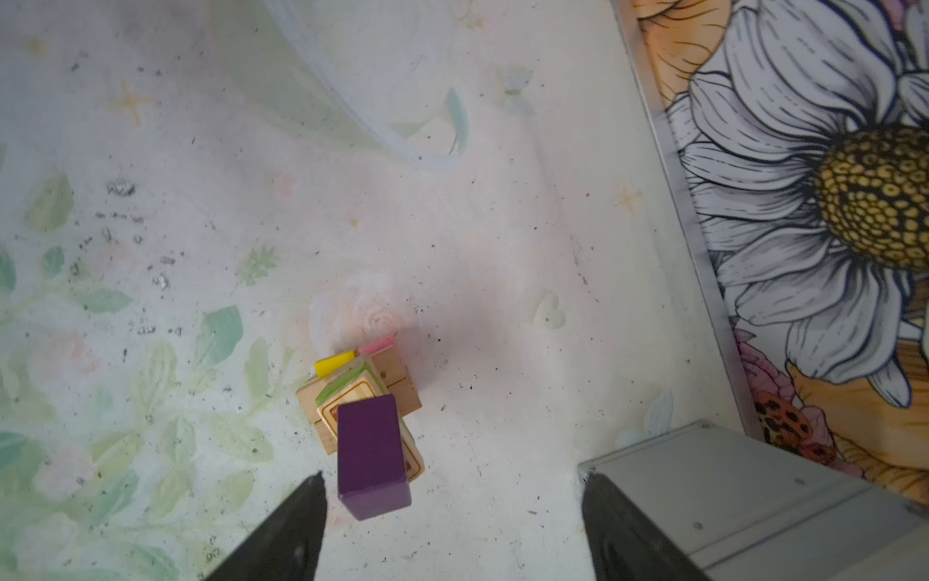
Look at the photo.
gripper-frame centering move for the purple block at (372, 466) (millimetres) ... left by 36, down by 38
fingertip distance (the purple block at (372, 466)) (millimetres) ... 66
